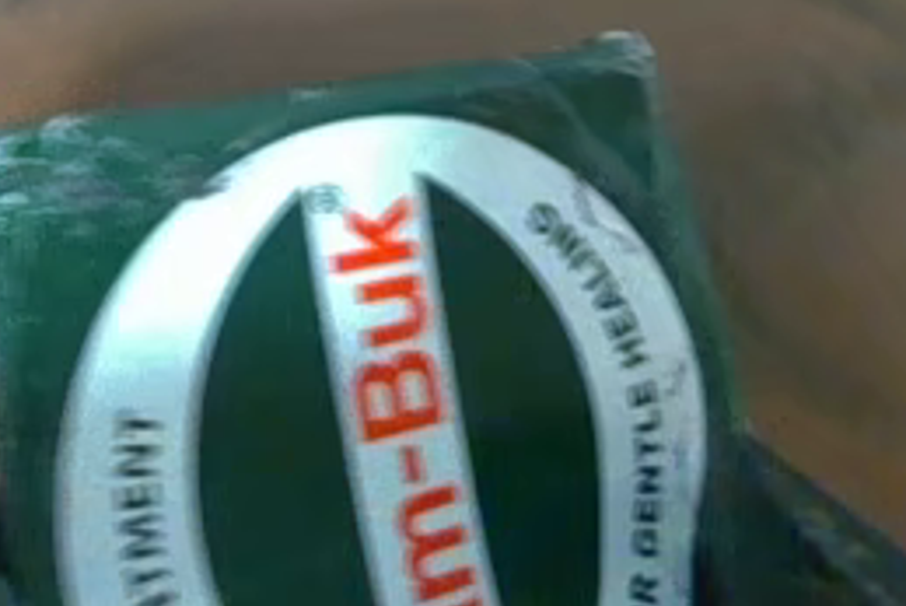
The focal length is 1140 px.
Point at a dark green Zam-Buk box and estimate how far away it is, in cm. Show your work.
Pixel: (337, 303)
Opposite edges: (6, 499), (729, 392)
Span in pixels = sqrt((729 - 6)^2 + (499 - 392)^2) = 731 px
True span ≈ 5.4 cm
Depth = focal length * true span / span in pixels = 1140 * 5.4 / 731 = 8.4 cm
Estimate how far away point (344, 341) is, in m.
0.082
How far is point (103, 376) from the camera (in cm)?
7.9
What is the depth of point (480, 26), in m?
0.131
